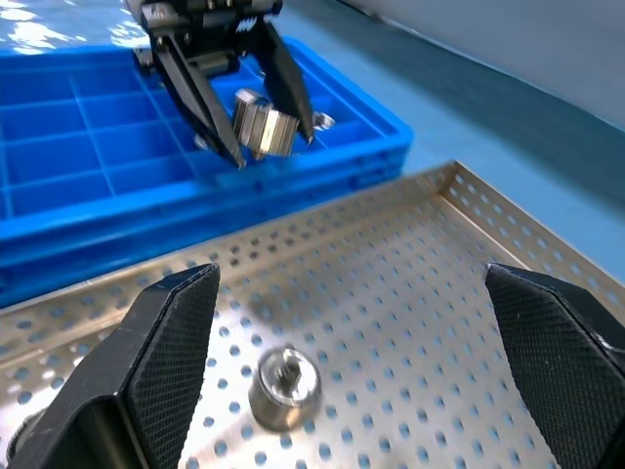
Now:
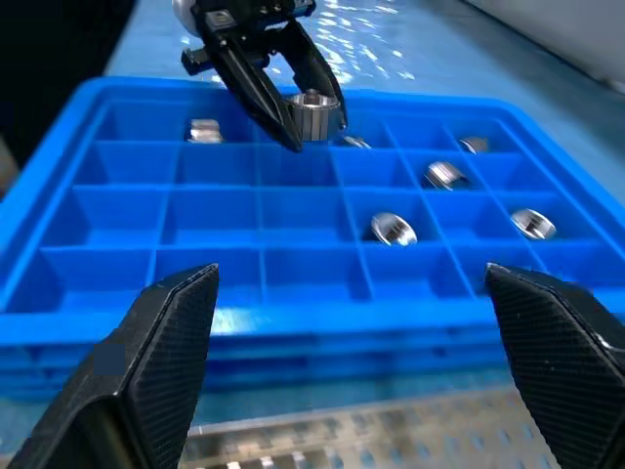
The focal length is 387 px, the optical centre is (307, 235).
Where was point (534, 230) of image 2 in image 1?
[322, 125]
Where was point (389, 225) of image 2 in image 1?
hidden
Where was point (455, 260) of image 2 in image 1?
hidden
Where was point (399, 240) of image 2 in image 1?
hidden
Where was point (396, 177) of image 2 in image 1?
hidden
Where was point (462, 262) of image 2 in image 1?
hidden
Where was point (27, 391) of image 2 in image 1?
out of view
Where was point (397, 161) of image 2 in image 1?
hidden
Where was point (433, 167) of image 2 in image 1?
[240, 95]
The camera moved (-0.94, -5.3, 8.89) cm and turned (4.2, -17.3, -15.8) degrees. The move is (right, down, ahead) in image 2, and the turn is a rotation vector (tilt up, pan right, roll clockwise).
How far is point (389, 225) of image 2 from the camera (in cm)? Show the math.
Same point in image 1: hidden, so can't triangulate
Estimated depth ≈ 23.9 cm
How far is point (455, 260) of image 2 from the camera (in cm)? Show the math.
Same point in image 1: hidden, so can't triangulate
Estimated depth ≈ 21.4 cm
